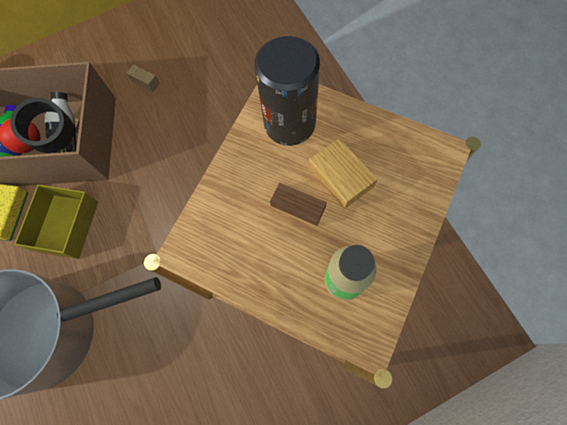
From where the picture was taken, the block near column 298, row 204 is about 18.2 inches away.
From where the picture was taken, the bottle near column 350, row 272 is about 13.7 inches away.
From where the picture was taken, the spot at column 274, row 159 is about 19.7 inches away.
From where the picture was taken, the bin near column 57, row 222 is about 31.8 inches away.
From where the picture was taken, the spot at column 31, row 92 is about 33.7 inches away.
